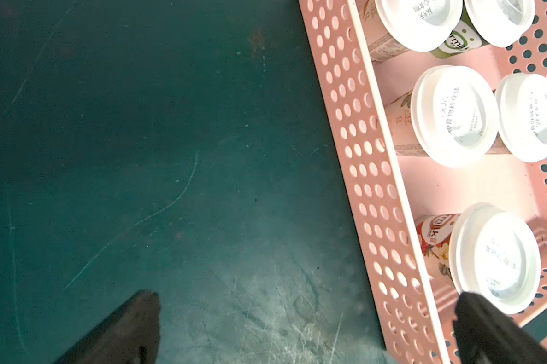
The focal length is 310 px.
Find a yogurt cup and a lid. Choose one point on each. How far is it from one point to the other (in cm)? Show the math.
Yogurt cup: pixel (480, 251), depth ~ 20.9 cm
Lid: pixel (419, 0), depth ~ 23.1 cm
Gap across the image ~ 17.1 cm
Depth gap = 23.1 - 20.9 = 2.2 cm
Distance = sqrt(gap across the image**2 + depth gap**2) = sqrt(17.1**2 + 2.2**2) = 17.2 cm
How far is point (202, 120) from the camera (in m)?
0.229
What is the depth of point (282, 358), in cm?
22.5
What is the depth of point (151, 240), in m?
0.205
